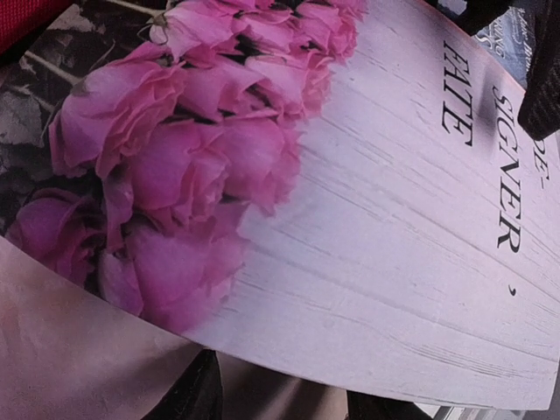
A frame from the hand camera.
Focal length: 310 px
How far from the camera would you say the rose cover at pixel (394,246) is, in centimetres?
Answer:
Maybe 6.7 cm.
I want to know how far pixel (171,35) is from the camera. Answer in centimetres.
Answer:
Its depth is about 6.4 cm.
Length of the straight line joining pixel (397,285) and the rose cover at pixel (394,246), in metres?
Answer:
roughly 0.009 m
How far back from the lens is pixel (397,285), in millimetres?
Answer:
I'd estimate 66 mm.
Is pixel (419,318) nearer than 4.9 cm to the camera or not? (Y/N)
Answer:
N
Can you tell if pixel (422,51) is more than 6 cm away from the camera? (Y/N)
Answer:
Y
